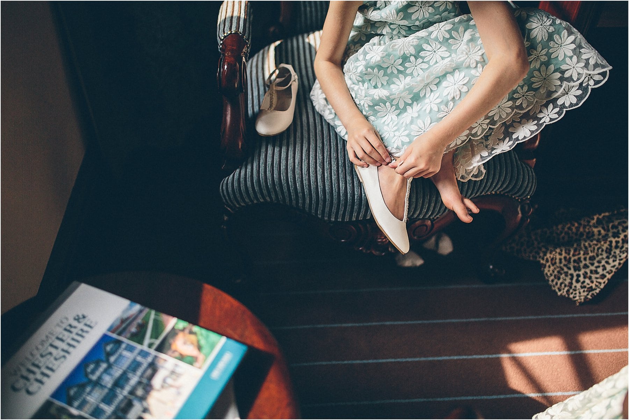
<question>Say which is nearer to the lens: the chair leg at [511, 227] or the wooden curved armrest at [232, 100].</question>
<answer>The wooden curved armrest.</answer>
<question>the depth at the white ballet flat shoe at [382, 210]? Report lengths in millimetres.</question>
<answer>901 millimetres.</answer>
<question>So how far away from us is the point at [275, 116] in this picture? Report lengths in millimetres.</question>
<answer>965 millimetres.</answer>
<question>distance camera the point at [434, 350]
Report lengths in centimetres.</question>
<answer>109.1 centimetres.</answer>
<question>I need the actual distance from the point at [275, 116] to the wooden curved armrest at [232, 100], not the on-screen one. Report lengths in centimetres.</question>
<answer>9.5 centimetres.</answer>
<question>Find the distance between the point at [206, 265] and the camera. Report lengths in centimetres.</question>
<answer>121.9 centimetres.</answer>
